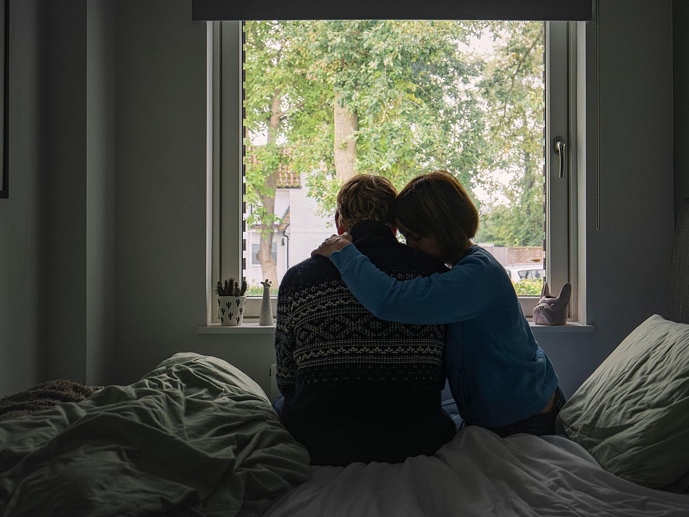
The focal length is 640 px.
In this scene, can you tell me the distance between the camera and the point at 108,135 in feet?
8.13

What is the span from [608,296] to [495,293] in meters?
1.18

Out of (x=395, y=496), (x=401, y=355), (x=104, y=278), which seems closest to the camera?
(x=395, y=496)

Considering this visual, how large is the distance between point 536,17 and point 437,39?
1.30 feet

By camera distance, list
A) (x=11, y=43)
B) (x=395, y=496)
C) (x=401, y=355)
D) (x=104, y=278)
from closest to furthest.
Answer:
(x=395, y=496) < (x=401, y=355) < (x=11, y=43) < (x=104, y=278)

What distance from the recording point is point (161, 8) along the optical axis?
253 centimetres

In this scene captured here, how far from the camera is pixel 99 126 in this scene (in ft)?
7.87

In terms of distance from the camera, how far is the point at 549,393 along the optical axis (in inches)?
63.0

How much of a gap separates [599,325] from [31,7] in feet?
7.63

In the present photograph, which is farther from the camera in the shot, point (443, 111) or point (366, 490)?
point (443, 111)

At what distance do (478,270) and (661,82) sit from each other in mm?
1507

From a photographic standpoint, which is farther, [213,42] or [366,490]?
[213,42]

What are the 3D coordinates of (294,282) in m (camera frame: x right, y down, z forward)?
(-0.12, 0.06, 1.54)

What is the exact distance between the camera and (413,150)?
8.43 feet

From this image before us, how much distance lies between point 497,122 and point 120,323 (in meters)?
1.70

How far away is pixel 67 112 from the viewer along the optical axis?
90.3 inches

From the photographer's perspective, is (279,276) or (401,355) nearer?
(401,355)

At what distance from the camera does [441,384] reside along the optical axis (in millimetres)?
1537

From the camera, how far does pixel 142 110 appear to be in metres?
2.54

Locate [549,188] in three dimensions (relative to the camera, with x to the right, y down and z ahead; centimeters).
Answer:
(85, -29, 257)

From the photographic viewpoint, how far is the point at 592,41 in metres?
2.44

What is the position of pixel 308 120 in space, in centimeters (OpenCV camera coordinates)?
(-15, -56, 259)

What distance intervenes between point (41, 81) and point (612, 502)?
2161 millimetres
